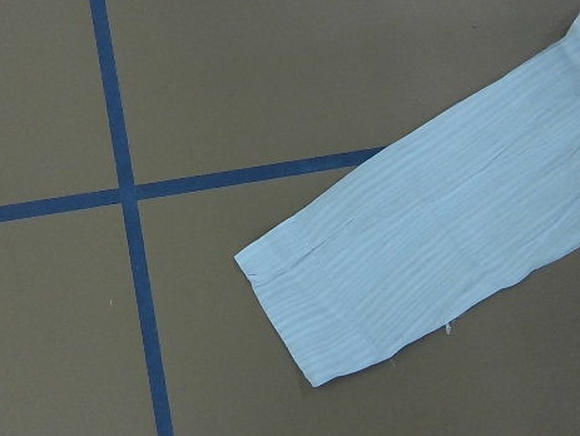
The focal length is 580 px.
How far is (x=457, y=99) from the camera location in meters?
0.411

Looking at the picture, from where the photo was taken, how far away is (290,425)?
0.384 meters

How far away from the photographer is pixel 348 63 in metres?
0.397

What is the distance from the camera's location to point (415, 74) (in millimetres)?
406

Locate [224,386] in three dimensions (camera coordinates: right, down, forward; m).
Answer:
(-0.042, 0.108, 0.377)

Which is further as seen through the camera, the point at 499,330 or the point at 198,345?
the point at 499,330

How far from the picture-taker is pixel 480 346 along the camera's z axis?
1.341ft

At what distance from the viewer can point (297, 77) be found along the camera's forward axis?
391 millimetres

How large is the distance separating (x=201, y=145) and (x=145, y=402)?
0.167m

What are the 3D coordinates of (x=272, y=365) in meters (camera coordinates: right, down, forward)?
(-0.012, 0.095, 0.383)

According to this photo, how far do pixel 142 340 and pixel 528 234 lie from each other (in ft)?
0.890

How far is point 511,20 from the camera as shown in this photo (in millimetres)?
421

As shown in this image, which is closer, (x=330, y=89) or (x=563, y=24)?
(x=330, y=89)

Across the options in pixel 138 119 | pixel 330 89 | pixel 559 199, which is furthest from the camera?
pixel 559 199

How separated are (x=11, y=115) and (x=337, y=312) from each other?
24.4cm

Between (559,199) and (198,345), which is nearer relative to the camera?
(198,345)

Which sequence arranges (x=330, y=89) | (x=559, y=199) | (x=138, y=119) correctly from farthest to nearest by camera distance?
(x=559, y=199), (x=330, y=89), (x=138, y=119)

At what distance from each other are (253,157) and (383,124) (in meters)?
0.093

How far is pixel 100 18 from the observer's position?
367 mm

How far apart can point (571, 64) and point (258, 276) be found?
0.894 ft

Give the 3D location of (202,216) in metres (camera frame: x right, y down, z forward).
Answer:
(-0.057, -0.001, 0.377)

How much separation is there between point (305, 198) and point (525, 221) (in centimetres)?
15.7

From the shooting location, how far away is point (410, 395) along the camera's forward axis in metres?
0.399
